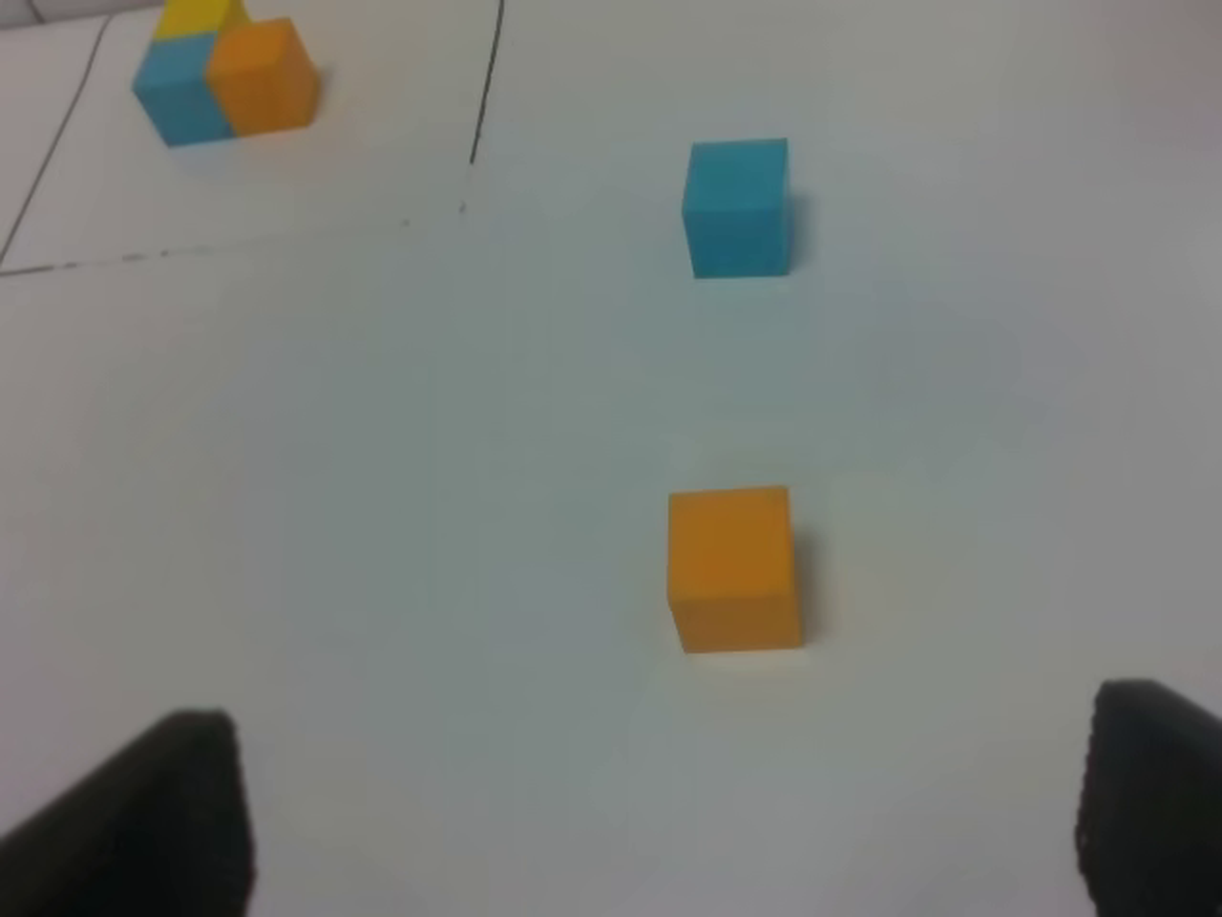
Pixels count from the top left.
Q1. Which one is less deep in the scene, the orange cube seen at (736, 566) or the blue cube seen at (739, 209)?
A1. The orange cube

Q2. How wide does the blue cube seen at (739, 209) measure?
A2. 43 mm

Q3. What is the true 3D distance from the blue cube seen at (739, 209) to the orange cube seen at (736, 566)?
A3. 163 mm

